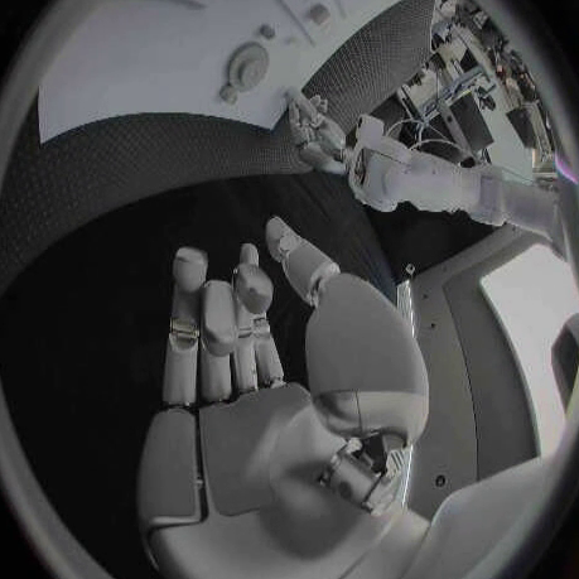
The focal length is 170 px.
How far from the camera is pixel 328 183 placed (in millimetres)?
1825

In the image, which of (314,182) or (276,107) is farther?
(314,182)

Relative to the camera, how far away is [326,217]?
1.682m

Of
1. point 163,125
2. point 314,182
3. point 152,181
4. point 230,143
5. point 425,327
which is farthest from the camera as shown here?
point 425,327

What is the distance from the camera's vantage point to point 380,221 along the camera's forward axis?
2.774 meters

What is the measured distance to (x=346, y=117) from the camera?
46.0cm

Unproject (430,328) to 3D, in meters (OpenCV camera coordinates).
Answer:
(2.401, 0.537, 2.296)

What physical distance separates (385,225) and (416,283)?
1216 mm

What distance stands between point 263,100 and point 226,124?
0.072 m

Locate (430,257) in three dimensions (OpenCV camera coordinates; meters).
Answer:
(2.797, -0.489, 2.684)

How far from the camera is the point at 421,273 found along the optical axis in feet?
9.655

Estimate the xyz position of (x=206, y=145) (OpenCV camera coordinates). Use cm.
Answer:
(-14.3, -20.0, 23.4)

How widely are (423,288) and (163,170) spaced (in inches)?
150.74

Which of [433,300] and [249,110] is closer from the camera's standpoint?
[249,110]

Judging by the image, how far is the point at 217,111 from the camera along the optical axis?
187 mm

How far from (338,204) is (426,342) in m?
2.292

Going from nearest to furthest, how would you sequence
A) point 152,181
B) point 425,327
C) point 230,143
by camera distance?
point 152,181
point 230,143
point 425,327

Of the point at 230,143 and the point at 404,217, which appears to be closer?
the point at 230,143

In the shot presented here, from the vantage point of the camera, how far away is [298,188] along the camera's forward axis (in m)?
1.396

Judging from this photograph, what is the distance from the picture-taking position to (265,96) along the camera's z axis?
0.712ft

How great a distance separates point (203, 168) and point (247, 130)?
0.106m

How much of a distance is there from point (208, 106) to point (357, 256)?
2.222 m

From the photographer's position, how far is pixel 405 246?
2.813 m
